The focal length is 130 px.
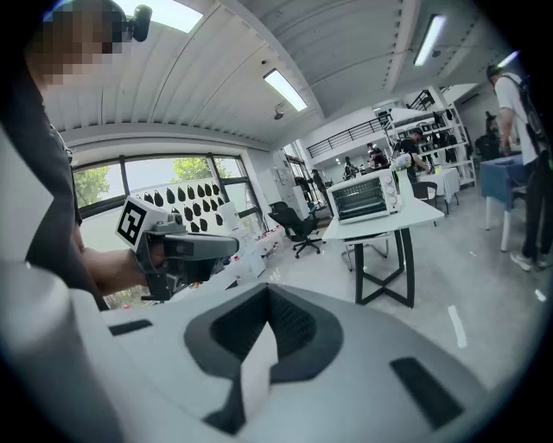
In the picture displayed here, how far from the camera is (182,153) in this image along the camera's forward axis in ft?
6.635

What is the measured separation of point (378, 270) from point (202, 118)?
3329 millimetres

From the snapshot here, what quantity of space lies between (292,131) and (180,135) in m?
2.978

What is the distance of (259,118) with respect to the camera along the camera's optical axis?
2441mm

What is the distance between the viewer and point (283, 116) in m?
2.619

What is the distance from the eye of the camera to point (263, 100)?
189.6cm

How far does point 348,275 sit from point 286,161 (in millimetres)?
4463

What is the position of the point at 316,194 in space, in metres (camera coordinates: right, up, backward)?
(1.612, 0.919, -4.386)

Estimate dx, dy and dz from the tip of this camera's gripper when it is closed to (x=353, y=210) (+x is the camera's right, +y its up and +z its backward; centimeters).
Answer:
(57.7, 12.0, -69.9)

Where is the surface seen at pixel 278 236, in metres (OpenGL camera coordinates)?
(0.180, -0.371, -2.957)

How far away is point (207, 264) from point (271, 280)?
75.13 inches

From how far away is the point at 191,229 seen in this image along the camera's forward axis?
1971 mm

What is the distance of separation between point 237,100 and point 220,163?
1.411 meters

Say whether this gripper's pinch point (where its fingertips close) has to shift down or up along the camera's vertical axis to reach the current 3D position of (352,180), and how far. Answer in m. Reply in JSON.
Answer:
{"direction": "up", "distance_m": 0.305}

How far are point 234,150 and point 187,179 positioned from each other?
1.408m

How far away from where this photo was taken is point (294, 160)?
16.195 ft

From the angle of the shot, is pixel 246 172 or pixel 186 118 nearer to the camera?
pixel 186 118

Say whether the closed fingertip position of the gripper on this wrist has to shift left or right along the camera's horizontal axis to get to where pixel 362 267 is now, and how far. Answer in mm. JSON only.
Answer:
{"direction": "right", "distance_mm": 676}

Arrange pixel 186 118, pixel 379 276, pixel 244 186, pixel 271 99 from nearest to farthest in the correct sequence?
pixel 379 276, pixel 186 118, pixel 271 99, pixel 244 186

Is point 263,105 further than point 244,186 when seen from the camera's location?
No

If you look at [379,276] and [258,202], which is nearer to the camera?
[379,276]

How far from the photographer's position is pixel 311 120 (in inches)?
117.57

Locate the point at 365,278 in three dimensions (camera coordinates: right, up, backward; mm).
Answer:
(991, -602, -1117)

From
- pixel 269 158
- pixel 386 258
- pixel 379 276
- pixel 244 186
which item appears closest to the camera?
pixel 379 276

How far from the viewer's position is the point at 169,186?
1799 mm

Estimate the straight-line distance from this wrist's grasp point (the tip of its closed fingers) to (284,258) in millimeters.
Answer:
2462

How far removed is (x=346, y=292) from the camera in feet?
3.633
